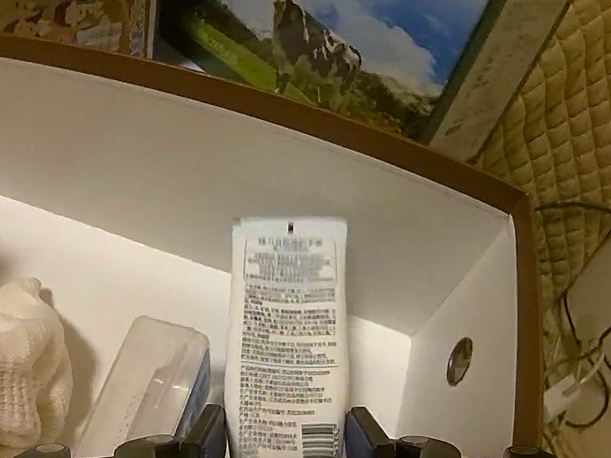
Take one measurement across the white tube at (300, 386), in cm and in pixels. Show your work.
Real span: about 3.7 cm
Opposite edges: (225, 386), (347, 386)
Apparent span = 347 - 225 = 122 px
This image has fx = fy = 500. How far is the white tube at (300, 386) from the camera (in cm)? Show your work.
Distance = focal length * real span / apparent span = 500 * 3.7 / 122 = 15.2 cm
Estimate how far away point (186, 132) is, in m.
0.191
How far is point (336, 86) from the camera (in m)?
0.271
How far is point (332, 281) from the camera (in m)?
0.167
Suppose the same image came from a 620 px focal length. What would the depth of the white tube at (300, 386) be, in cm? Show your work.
Distance = focal length * real span / apparent span = 620 * 3.7 / 122 = 18.8 cm
